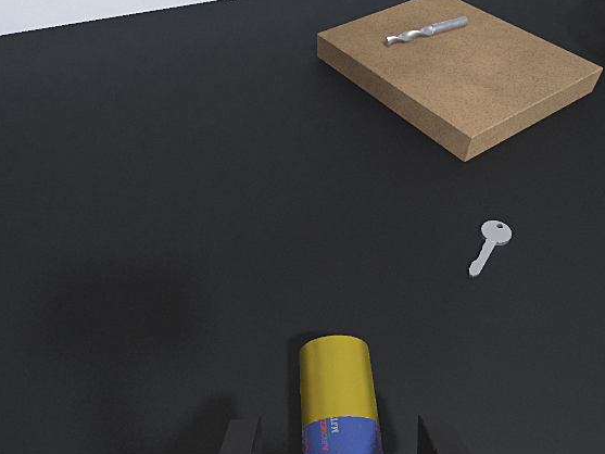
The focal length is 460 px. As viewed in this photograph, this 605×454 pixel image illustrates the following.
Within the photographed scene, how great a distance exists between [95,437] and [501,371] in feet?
0.642

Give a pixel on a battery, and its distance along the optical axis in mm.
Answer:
[340,421], 181 mm

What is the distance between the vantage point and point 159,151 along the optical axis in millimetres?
349

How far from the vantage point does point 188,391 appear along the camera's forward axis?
0.226 metres

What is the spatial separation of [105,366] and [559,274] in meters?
0.253

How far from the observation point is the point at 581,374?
0.731ft

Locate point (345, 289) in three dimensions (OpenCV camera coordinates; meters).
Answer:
(0.025, 0.035, 0.262)

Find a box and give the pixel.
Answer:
[457, 72]

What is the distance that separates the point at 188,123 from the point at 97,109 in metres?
0.081

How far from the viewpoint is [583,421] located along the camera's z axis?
0.208m

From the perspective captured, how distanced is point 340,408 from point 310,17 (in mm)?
416

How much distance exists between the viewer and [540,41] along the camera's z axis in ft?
1.289

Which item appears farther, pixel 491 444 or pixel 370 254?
pixel 370 254

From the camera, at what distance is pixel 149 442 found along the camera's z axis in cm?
21.1

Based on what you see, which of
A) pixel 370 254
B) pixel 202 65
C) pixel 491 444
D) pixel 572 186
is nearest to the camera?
pixel 491 444

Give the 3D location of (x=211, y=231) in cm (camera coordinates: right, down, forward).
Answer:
(-5.7, 0.3, 29.4)

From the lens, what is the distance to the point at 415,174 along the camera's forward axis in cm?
32.3

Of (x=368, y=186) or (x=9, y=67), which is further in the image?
(x=9, y=67)

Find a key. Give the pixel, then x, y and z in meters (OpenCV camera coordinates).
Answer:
(491, 240), at (0.114, 0.008, 0.277)

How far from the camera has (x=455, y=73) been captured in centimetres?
36.5
